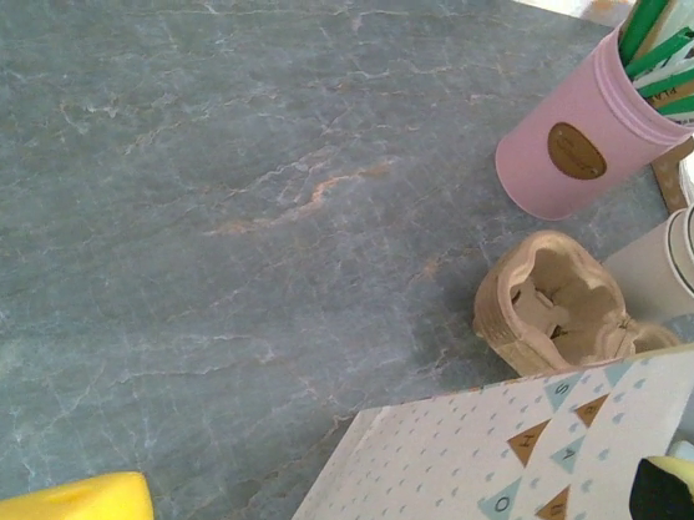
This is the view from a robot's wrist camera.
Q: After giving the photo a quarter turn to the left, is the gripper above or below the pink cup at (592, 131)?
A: Below
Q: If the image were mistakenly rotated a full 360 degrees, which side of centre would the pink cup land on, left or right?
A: Right
